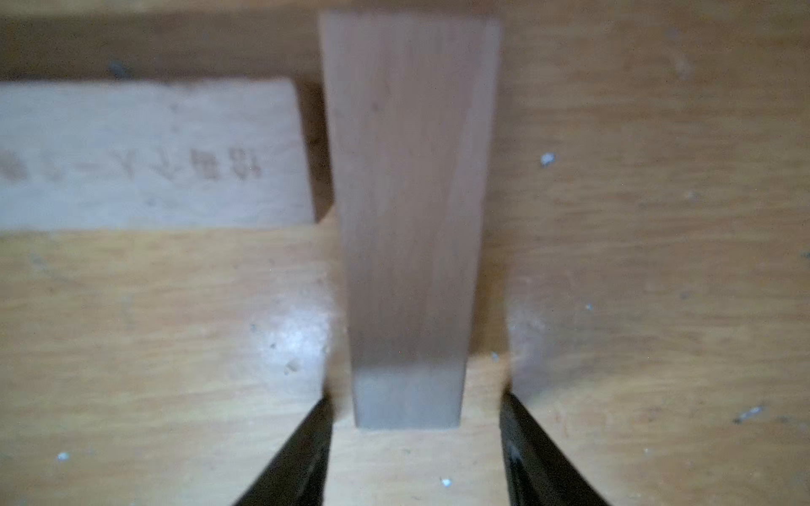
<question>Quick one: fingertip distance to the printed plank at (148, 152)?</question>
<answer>93 mm.</answer>
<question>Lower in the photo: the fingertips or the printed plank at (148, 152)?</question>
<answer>The fingertips.</answer>
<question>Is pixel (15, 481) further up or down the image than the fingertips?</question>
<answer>Down.</answer>
